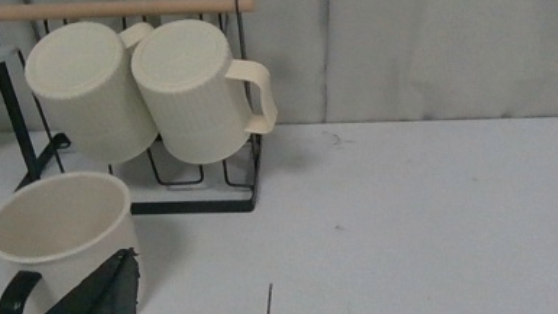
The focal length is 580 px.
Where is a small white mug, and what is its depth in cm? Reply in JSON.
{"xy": [78, 73], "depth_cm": 42.6}
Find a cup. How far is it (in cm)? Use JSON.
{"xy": [187, 73], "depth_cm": 42.5}
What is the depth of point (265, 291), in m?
0.446
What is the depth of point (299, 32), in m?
0.576
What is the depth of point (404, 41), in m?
0.584
